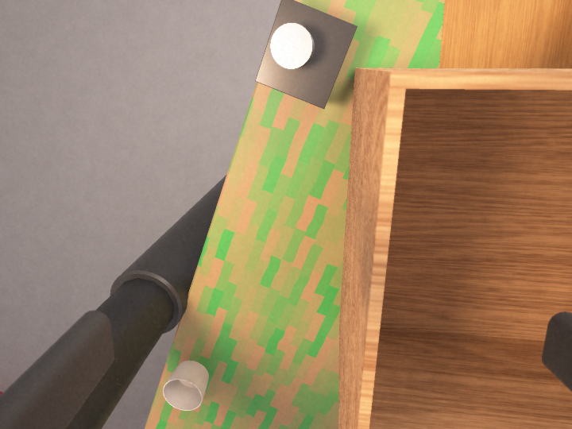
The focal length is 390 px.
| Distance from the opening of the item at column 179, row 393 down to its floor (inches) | 1.3 inches |
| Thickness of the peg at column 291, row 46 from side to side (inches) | 1.2 inches |
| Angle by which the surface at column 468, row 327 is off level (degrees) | 0° |
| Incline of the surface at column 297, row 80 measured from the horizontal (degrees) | 0° |
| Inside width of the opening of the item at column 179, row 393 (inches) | 1.9 inches |
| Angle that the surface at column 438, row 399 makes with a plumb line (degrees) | 0° |
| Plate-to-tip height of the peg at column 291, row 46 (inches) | 1.0 inches |
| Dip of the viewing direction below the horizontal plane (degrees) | 68° |
